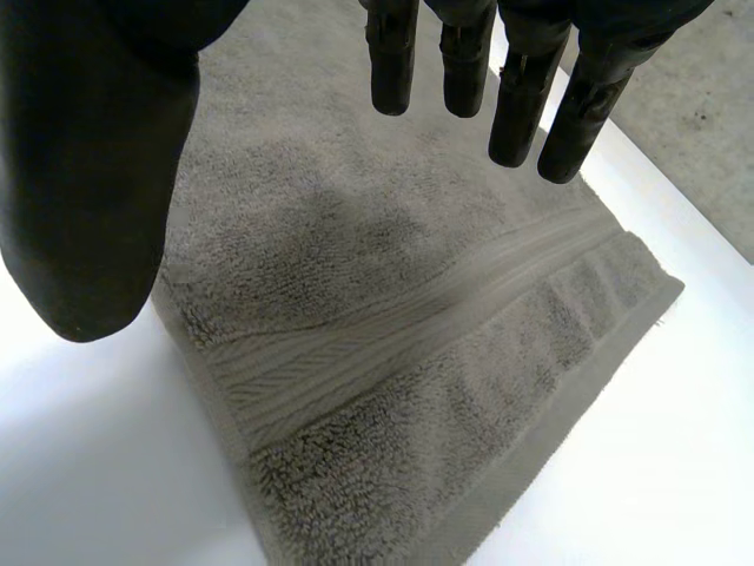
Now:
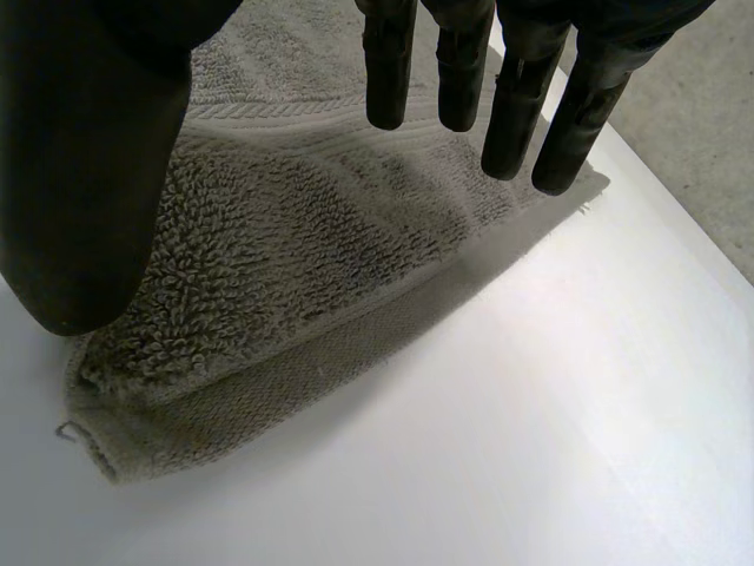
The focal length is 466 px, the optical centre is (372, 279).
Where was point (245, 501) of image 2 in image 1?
out of view
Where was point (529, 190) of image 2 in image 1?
[605, 321]
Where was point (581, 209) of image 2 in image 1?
[657, 323]
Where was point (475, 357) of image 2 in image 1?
[571, 506]
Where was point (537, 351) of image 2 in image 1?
[621, 490]
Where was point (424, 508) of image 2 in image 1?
out of view
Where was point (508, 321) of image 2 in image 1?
[595, 464]
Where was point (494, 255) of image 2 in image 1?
[581, 398]
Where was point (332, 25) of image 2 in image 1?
[439, 192]
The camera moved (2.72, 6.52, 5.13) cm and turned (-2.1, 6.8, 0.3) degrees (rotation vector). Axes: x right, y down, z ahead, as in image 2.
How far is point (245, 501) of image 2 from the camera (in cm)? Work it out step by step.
In image 1: out of view, so can't triangulate
Estimated depth ≈ 9.6 cm
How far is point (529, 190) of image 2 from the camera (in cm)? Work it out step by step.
In image 1: (605, 321)
Lens distortion: small
With the camera's turn undone = (605, 321) rotated by (2.1, -6.8, -0.3) degrees = (539, 301)
Parallax in y = 301 − 190 = 111 px
Pixels from centre = 301 − 279 = 22 px
Depth = (focal length × move down − pixels from centre × move ahead) / parallax = (466 × 6.52 − 22 × 5.13) / 111 = (3038.32 − 112.86) / 111 = 2925.46 / 111 = 26.4 cm
